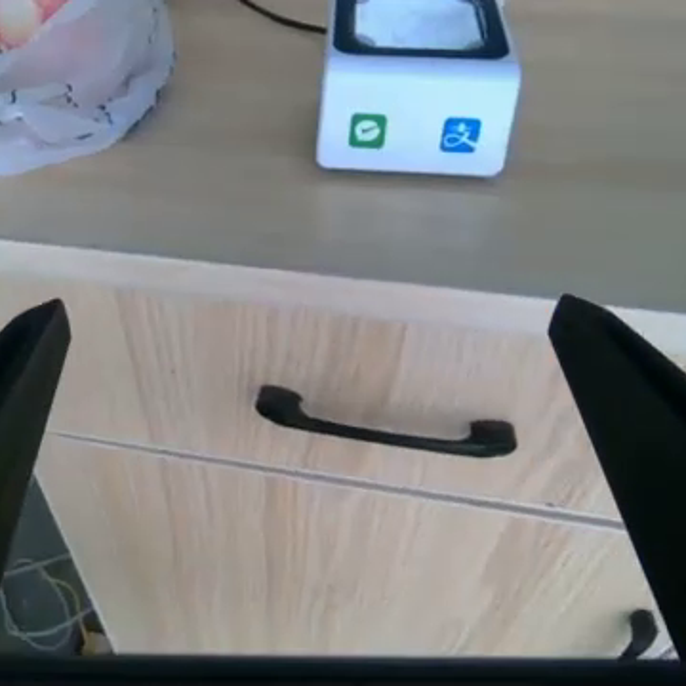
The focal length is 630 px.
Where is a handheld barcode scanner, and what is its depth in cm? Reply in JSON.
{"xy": [420, 86], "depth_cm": 27.0}
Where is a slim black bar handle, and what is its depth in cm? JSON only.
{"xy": [488, 441], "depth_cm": 27.8}
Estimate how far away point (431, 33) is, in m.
0.29
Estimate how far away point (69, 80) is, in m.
0.30
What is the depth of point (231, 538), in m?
0.40
